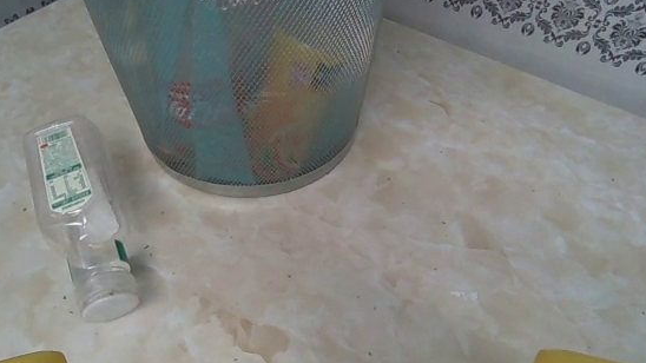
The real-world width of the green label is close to 3.0 centimetres.
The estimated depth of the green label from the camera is 34.7 centimetres.
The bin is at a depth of 28.4 centimetres.
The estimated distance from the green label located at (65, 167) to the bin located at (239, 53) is 16.6 centimetres.
